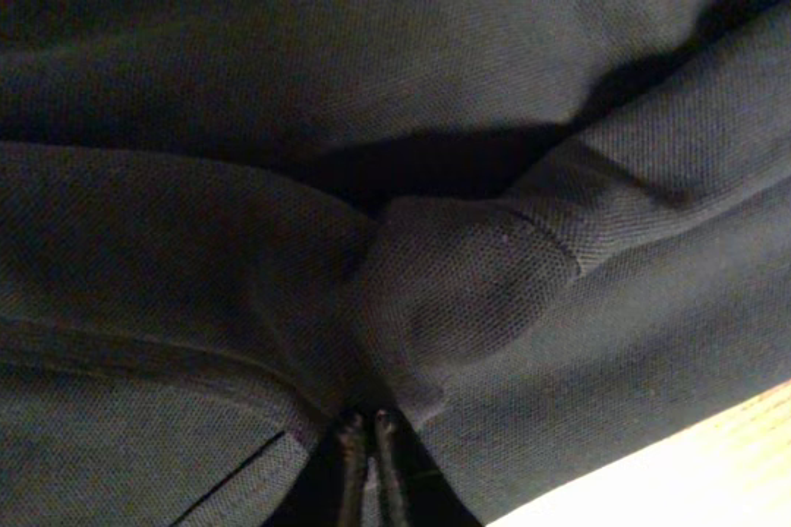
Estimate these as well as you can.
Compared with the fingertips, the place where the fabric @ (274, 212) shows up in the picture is higher.
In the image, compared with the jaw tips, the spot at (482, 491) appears lower.
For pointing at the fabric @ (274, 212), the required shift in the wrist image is up.
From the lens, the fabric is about 10.2 cm away.
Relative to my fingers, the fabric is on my left.
